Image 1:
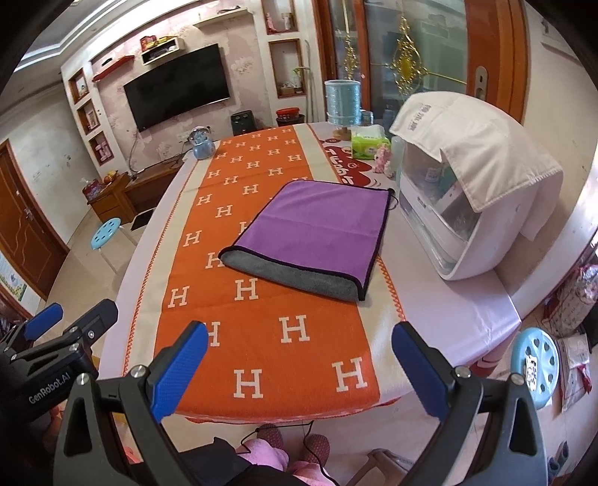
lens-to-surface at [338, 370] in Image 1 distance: 298 mm
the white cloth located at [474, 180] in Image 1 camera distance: 201 mm
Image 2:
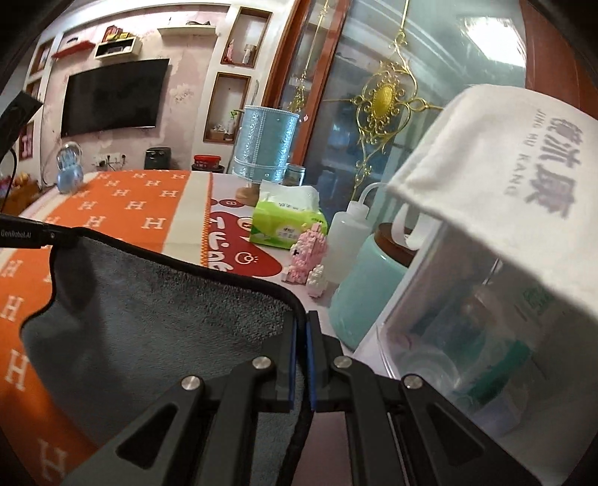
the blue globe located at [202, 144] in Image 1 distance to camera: 846 mm
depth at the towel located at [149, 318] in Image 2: 151 mm
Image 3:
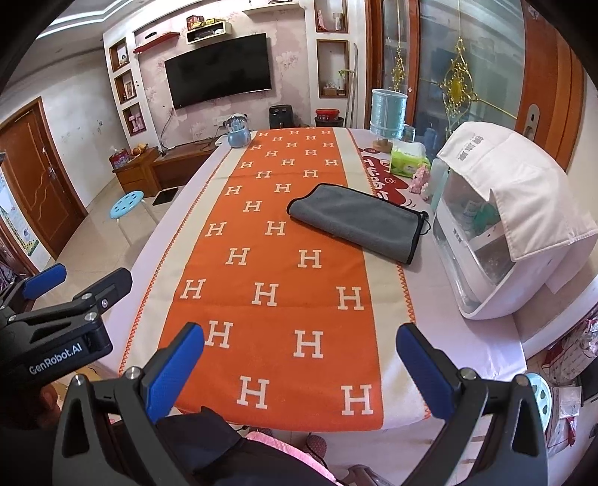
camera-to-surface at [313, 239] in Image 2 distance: 301 mm
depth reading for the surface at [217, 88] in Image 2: 1440 mm
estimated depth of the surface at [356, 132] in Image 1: 691 mm
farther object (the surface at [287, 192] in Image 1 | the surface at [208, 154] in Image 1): the surface at [208, 154] in Image 1
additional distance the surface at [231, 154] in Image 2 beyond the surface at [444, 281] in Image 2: 1610 mm
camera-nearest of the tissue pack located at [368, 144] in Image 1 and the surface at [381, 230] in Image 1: the surface at [381, 230] in Image 1
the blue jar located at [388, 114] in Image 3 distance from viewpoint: 663 mm
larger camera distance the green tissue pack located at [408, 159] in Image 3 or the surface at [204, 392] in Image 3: the green tissue pack located at [408, 159] in Image 3
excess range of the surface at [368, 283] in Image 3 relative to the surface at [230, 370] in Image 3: 94 mm
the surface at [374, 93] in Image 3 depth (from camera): 647 mm
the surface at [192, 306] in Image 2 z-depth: 145 mm
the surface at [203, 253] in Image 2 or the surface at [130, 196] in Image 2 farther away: the surface at [130, 196] in Image 2
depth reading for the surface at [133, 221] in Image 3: 1900 mm
